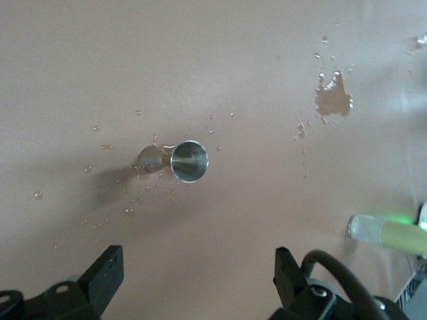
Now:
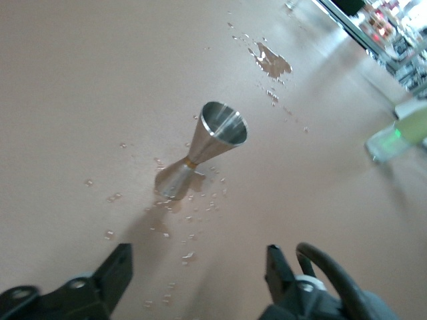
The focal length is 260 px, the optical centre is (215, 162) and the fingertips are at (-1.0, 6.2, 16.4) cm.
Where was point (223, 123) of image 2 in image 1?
[194, 158]
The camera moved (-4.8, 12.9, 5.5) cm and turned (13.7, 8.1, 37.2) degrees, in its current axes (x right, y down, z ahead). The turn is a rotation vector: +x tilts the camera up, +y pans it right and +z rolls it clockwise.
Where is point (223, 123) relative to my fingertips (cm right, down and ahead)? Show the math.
In image 1: (194, 158)
Lens distortion: small
Without the rotation = (194, 158) rotated by (-13.7, -8.1, -37.2) degrees = (180, 244)
Disparity in y = 244 - 123 = 121 px
Pixels from centre = 244 - 162 = 82 px
Depth = (focal length × move down - pixels from centre × move ahead) / disparity = (260 × 12.9 - 82 × 5.5) / 121 = (3354 - 451) / 121 = 2903 / 121 = 24.0 cm
Right of the camera = (x - centre x) × depth / focal length = (223 - 215) × 24.0 / 260 = 0.7 cm
Down from the camera = (y - centre y) × depth / focal length = (123 - 162) × 24.0 / 260 = -3.6 cm
From the fingertips = (right, down, depth) - fingertips = (0.7, -3.6, 24.0) - (-1.0, 6.2, 16.4) = (1.7, -9.8, 7.6) cm
If I closed now, would that point be between the fingertips? no
